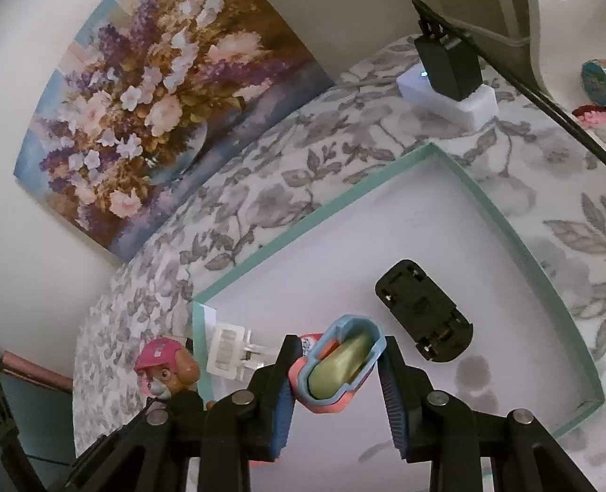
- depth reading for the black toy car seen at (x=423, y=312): 0.164 meters
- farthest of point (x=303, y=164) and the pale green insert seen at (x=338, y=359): Point (x=303, y=164)
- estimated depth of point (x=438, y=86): 0.231 meters
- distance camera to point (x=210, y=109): 0.418 meters
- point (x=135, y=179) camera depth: 0.478 meters
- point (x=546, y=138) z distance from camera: 0.180 meters
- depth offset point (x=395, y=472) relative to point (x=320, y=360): 0.045 meters
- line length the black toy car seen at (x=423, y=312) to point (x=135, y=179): 0.535 meters
